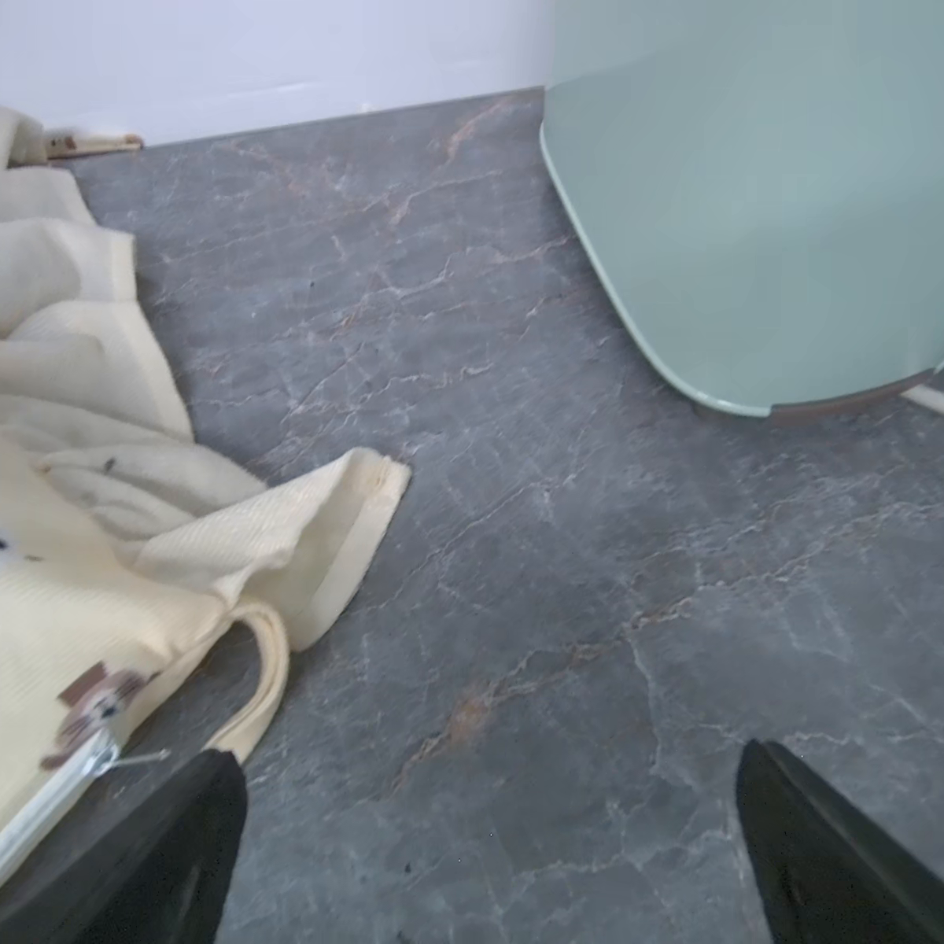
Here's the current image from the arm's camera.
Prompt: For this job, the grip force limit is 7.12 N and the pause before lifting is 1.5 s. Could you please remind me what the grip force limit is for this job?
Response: The grip force limit is 7.12 N.

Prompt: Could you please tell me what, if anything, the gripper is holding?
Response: The gripper is not holding anything.

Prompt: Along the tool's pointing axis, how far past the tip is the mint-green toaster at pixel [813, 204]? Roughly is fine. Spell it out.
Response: ninety-seven millimetres

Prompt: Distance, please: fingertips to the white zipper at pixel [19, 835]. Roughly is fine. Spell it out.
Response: one hundred twenty-six millimetres

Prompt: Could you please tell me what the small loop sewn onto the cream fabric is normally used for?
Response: A loop like that is normally used for hanging or holding the fabric item.

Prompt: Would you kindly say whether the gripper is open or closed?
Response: It is open.

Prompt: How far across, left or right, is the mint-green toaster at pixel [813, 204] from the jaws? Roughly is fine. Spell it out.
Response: eighty-six millimetres to the right

